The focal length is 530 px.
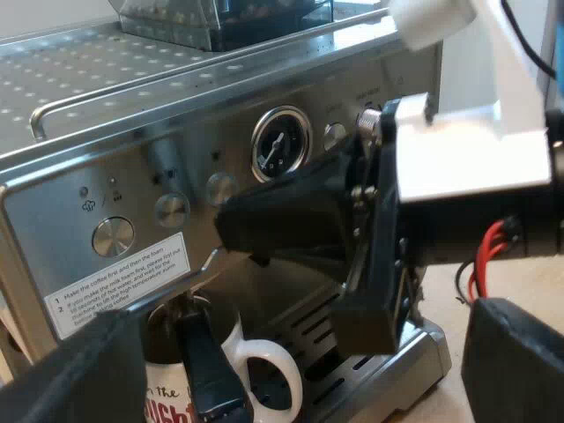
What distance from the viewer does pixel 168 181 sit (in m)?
0.252

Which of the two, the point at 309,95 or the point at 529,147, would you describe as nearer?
the point at 529,147

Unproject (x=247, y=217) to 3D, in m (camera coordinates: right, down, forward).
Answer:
(-0.019, -0.004, 0.243)

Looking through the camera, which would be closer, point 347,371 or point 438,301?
point 347,371

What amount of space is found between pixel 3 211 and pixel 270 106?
0.450ft

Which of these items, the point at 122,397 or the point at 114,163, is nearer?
the point at 122,397

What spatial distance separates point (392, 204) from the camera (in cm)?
19.0

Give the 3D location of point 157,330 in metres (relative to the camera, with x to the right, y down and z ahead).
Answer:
(-0.088, 0.070, 0.357)

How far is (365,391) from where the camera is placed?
0.432 m

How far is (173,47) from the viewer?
13.46 inches

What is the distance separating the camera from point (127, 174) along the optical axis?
0.773ft

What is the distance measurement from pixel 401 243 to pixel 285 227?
0.061 meters

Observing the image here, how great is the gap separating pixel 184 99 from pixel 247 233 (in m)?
0.068

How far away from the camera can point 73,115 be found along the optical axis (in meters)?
0.228

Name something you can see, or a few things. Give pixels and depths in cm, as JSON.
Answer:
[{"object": "round buttons", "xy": [219, 188], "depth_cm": 27.5}, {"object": "white mug", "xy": [251, 352], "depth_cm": 36.6}, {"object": "bean hopper", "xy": [219, 18], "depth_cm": 31.6}, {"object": "pressure gauge", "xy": [279, 144], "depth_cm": 29.5}]

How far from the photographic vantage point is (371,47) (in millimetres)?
317

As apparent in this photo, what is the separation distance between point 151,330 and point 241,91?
0.588ft

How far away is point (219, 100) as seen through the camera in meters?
0.258
